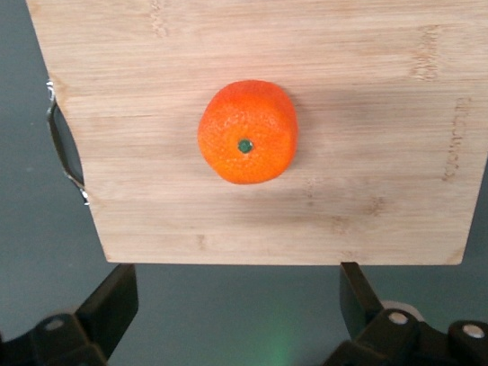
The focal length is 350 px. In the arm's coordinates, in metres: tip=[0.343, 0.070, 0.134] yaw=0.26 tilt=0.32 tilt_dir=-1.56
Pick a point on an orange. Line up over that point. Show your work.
Orange: at (245, 133)
Going straight down, the gripper lands at: (261, 168)
Gap right in the picture ≈ -0.004 m
Gap up in the picture ≈ 0.051 m
Picture right, in the arm's axes = (cos(yaw), sin(yaw)) = (cos(0.26), sin(0.26)) = (0.966, 0.257)
Picture up, in the arm's axes = (-sin(yaw), cos(yaw)) = (-0.257, 0.966)
Move = gap right × picture right + gap up × picture up = -0.004 × (0.966, 0.257) + 0.051 × (-0.257, 0.966) = (-0.017, 0.048) m
Target = tip + move = (0.343, 0.070) + (-0.017, 0.048) = (0.326, 0.118) m
Distance to move = √((-0.017)² + 0.048²) = 0.051 m
Lined up already (within 0.02 m)? 0.051 ≥ 0.02, so no
